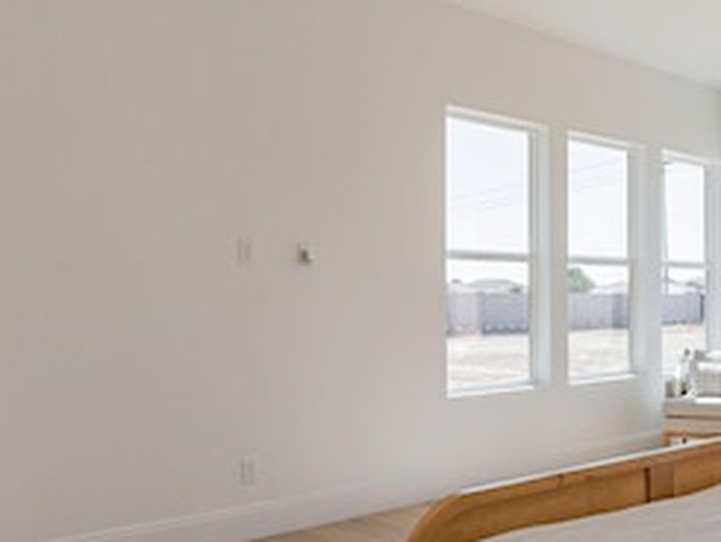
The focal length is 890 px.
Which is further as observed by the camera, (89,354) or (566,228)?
(566,228)

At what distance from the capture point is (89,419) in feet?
13.4

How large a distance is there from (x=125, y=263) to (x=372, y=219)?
1.32 meters

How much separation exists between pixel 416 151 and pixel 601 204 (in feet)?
5.68

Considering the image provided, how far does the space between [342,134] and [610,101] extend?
2190mm

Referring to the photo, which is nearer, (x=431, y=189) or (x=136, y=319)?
(x=136, y=319)

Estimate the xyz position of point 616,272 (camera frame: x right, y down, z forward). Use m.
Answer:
(1.85, 0.01, 6.18)

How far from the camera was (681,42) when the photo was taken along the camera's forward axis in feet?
19.2

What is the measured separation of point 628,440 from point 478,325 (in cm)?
157

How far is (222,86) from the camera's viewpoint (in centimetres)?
444

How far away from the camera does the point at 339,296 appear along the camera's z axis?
15.7 ft

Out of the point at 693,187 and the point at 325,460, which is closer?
the point at 325,460

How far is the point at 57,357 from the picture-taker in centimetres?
402

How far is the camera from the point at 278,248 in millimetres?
4595

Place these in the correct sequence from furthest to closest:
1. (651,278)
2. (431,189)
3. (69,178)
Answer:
1. (651,278)
2. (431,189)
3. (69,178)

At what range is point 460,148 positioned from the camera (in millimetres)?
5423

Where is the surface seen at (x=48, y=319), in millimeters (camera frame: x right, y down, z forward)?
(-1223, 206, 4007)

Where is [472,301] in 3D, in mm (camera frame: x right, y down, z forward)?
(705, 191, 5440)

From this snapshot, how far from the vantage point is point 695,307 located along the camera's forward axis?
6.68 meters

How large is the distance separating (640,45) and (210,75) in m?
3.01

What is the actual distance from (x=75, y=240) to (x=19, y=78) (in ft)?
2.20

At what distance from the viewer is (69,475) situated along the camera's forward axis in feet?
13.2

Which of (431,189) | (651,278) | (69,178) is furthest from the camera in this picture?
(651,278)
